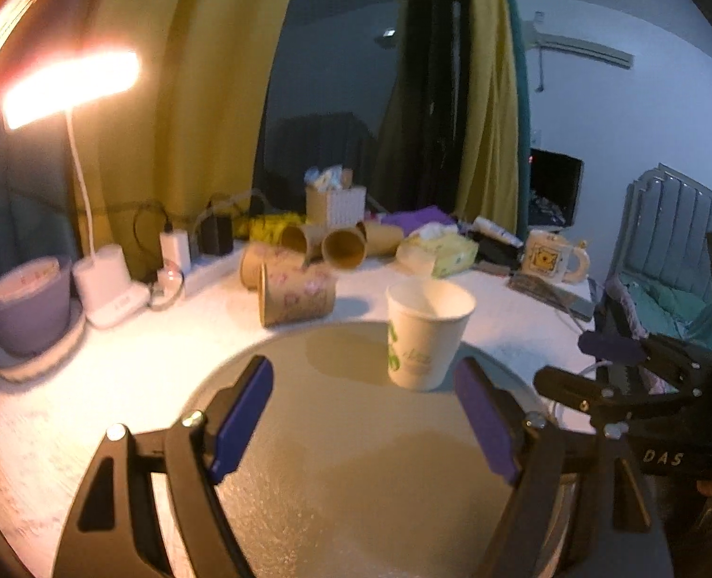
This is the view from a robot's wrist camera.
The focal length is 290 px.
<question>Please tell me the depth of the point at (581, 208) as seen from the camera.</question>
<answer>156.0 cm, roughly.</answer>
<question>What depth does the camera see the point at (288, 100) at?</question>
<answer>Around 55.3 cm.</answer>
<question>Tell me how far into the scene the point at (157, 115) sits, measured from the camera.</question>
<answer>Maybe 31.4 cm.</answer>
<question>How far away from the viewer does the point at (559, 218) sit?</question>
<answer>140.0 cm, roughly.</answer>
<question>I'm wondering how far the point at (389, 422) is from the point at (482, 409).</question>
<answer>The distance is about 13.9 cm.</answer>
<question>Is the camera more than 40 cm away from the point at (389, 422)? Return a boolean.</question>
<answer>false</answer>
